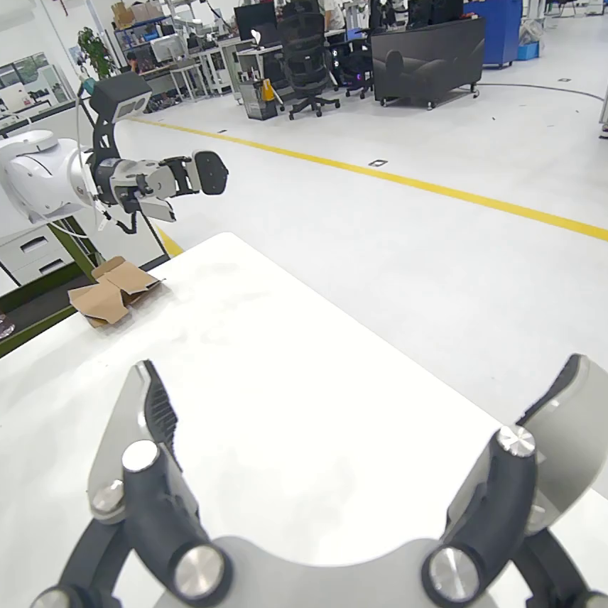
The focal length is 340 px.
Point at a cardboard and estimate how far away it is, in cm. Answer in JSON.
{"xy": [121, 284], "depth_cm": 63.5}
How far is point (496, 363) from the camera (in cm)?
112.3
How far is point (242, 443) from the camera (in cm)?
41.0
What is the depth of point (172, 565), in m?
0.061
